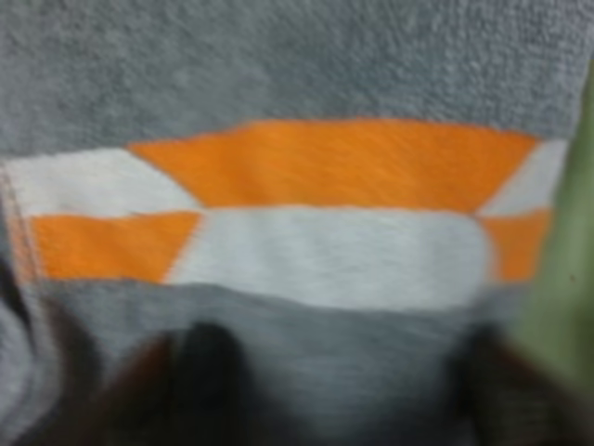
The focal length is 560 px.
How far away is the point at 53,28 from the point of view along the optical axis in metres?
0.153

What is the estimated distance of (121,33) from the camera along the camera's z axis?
0.156 metres

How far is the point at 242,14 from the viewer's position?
15.9 centimetres

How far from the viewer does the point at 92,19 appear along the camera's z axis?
0.154 metres

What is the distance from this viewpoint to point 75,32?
0.154 metres
